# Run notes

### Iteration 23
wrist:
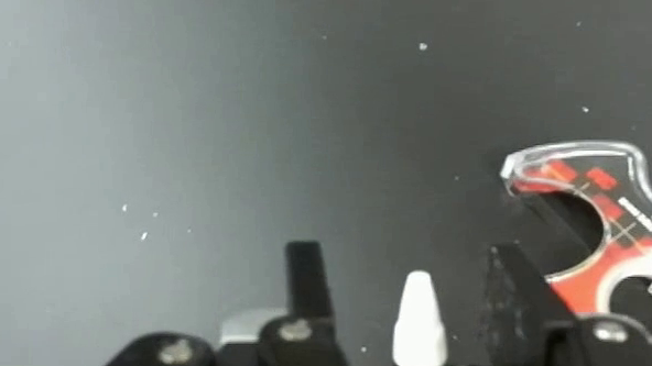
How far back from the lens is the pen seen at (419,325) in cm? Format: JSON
{"estimate_cm": 16.0}
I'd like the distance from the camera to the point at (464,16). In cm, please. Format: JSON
{"estimate_cm": 30.1}

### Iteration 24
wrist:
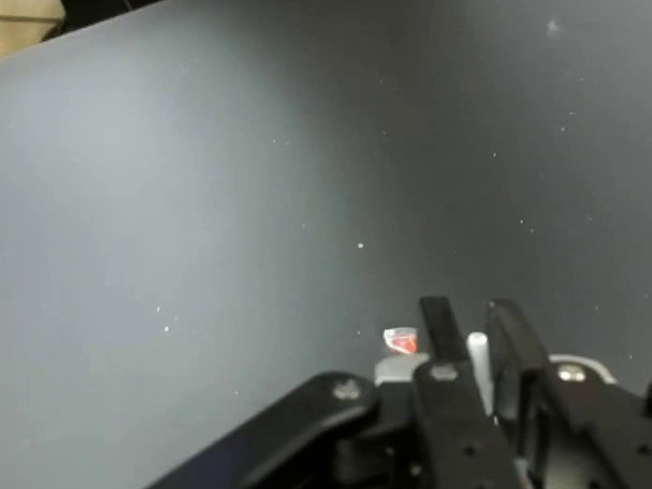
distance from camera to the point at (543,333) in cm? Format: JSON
{"estimate_cm": 37.9}
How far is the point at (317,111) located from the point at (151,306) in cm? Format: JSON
{"estimate_cm": 15.5}

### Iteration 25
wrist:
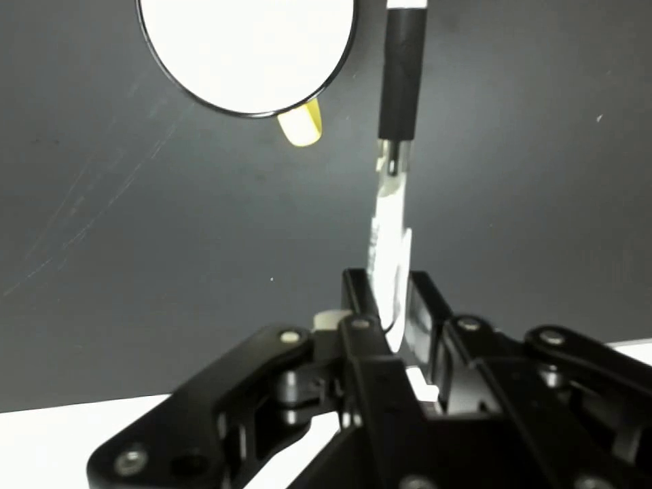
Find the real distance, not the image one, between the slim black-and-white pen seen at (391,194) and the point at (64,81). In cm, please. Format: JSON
{"estimate_cm": 26.0}

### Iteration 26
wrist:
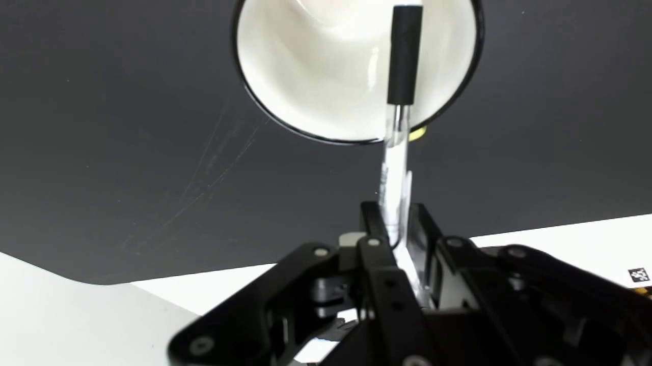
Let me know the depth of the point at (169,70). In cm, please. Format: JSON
{"estimate_cm": 26.0}
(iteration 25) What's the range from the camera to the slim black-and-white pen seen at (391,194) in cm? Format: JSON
{"estimate_cm": 15.5}
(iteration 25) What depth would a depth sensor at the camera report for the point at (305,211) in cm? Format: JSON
{"estimate_cm": 37.2}
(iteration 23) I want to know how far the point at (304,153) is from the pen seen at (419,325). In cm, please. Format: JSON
{"estimate_cm": 13.3}
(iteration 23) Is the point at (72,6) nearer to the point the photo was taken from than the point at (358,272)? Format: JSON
{"estimate": false}
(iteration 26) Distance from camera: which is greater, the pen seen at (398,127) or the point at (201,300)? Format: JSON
{"estimate": "point at (201,300)"}
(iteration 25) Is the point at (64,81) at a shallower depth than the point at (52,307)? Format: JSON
{"estimate": true}
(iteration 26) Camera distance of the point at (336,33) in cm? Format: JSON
{"estimate_cm": 22.3}
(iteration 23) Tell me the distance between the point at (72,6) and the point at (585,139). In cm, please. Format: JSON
{"estimate_cm": 19.7}
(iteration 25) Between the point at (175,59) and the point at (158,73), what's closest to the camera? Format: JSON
{"estimate": "point at (175,59)"}
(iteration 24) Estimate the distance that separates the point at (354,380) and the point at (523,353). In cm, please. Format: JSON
{"estimate_cm": 3.8}
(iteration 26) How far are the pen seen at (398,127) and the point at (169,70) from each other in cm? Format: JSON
{"estimate_cm": 18.6}
